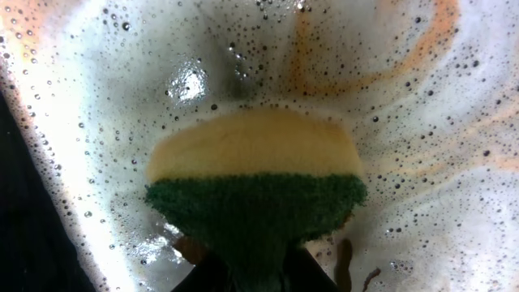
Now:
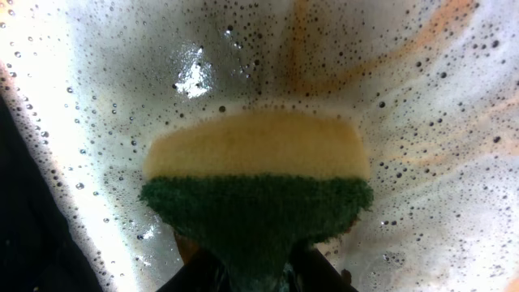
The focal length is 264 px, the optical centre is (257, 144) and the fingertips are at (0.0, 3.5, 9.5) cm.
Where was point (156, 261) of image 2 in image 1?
[159, 285]
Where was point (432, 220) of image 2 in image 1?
[436, 227]
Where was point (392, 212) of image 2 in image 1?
[396, 219]
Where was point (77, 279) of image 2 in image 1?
out of view
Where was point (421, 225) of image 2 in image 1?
[426, 231]
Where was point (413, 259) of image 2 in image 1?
[420, 267]
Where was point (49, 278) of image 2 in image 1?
out of view
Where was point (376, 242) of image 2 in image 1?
[383, 249]
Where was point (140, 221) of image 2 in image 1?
[143, 246]
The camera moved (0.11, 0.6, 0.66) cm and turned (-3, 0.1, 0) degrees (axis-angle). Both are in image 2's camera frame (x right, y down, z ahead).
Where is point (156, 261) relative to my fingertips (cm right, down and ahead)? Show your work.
In image 1: (159, 285)
Lens distortion: small, but there's too little parallax to triangulate reliably
Estimated depth: about 8.9 cm
Right of the camera = (x - centre x) * depth / focal length = (156 - 257) * 8.9 / 264 = -3.4 cm
Down from the camera = (y - centre y) * depth / focal length = (261 - 144) * 8.9 / 264 = 3.9 cm
Offset = (right, down, depth) - fingertips = (-3.4, 3.9, 8.9) - (0.0, 3.5, 9.5) = (-3.4, 0.4, -0.6) cm
Would the fingertips close on that exact spot? maybe
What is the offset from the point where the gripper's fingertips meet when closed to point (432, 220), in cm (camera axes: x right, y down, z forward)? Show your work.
In image 1: (436, 227)
Lens distortion: too large to triangulate
Estimated depth: about 8.3 cm
Right of the camera = (x - centre x) * depth / focal length = (432 - 257) * 8.3 / 264 = 5.5 cm
Down from the camera = (y - centre y) * depth / focal length = (220 - 144) * 8.3 / 264 = 2.4 cm
Offset = (right, down, depth) - fingertips = (5.5, 2.4, 8.3) - (0.0, 3.5, 9.5) = (5.5, -1.1, -1.2) cm
Would the fingertips close on that exact spot? no
